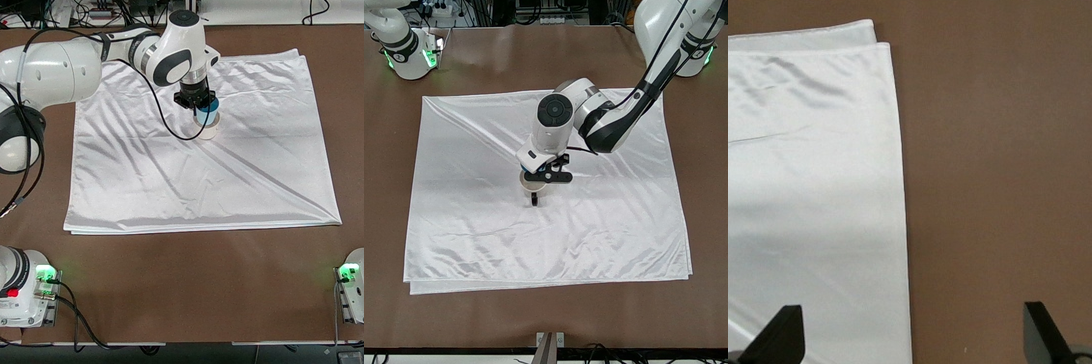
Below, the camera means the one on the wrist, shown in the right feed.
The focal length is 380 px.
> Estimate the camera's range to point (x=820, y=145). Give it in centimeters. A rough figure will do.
About 63 cm.
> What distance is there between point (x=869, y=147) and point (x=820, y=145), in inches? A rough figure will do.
About 3 in.
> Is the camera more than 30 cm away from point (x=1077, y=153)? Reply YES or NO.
YES.
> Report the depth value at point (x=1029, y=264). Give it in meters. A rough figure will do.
About 0.63 m.
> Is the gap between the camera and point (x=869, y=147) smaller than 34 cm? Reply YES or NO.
NO.
